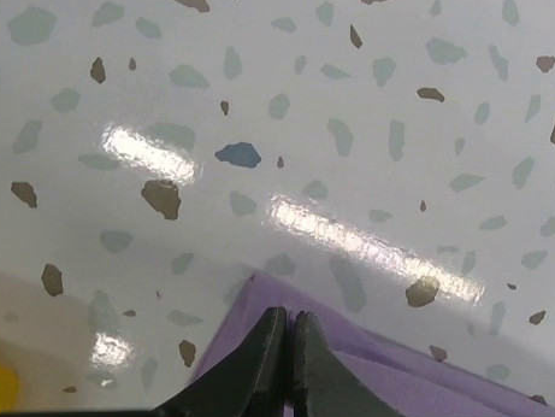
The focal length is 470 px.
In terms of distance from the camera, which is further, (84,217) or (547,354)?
(547,354)

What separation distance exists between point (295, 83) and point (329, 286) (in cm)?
9.5

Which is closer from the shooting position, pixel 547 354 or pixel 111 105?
pixel 111 105

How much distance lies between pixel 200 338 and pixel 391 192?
0.113 meters

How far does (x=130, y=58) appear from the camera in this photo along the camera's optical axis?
0.211m

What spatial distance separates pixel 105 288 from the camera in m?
0.210

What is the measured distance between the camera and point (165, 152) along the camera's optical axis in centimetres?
21.3

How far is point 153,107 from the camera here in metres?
0.212

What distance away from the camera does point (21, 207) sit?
20.7 cm

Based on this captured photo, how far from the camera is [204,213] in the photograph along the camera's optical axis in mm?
214

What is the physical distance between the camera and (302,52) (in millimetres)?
219

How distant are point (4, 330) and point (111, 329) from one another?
43 mm

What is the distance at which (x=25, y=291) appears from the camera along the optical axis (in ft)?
0.677

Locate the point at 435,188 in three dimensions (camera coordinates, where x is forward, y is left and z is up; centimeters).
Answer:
(22.6, -7.7, 1.0)

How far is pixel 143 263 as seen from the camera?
212 millimetres

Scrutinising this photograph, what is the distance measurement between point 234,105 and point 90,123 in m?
0.061

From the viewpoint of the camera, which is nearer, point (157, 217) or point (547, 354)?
point (157, 217)

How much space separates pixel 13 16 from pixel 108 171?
2.85 inches

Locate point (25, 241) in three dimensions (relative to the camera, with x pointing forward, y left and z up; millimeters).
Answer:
(207, 106, -14)

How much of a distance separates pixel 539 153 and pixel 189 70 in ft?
0.579

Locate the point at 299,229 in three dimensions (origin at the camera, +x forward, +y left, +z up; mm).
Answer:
(219, -10, -10)
